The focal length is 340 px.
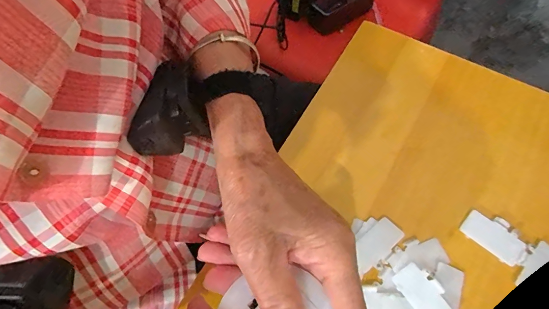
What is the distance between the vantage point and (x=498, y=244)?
286 mm

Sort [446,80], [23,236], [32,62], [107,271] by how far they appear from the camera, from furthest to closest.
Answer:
[446,80] → [107,271] → [23,236] → [32,62]

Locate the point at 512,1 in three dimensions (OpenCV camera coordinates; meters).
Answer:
(0.508, -0.326, 0.735)

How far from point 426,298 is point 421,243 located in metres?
0.044

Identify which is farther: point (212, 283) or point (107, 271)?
point (107, 271)

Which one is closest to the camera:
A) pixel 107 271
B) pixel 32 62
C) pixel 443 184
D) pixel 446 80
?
pixel 32 62

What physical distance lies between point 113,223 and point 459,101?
0.333 metres

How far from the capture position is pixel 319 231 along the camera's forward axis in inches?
6.93

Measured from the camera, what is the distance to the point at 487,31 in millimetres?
814

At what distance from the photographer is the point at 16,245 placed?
19.0cm

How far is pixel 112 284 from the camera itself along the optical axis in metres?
0.251

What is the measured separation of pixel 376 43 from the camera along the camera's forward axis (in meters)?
0.385

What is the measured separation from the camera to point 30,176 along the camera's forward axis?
0.165m

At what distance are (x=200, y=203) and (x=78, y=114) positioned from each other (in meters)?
0.138

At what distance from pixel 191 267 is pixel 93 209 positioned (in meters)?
0.136

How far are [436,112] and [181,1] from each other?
0.258 metres

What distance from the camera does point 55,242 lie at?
0.651 ft

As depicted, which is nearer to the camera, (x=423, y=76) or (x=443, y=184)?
(x=443, y=184)

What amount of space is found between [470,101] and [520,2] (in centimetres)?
55.9

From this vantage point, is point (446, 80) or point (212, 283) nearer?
point (212, 283)

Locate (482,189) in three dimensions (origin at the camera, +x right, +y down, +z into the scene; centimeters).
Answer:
(18.7, 3.1, 31.0)

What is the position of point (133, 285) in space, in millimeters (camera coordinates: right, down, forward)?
(-110, 102, 268)

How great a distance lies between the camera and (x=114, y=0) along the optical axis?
192mm
